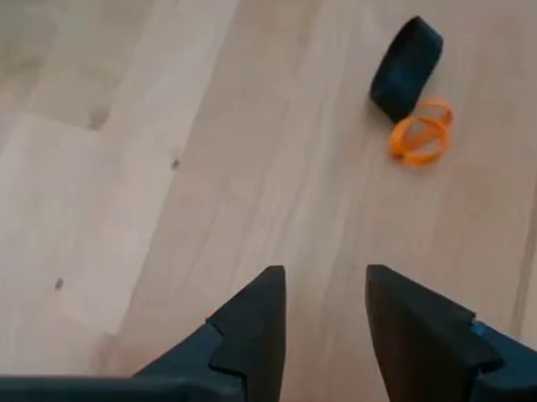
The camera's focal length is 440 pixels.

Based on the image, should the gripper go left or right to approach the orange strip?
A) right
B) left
A)
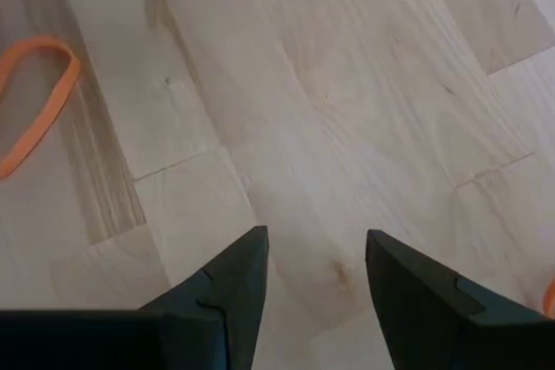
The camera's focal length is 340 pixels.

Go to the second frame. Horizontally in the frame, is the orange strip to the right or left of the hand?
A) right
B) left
B)
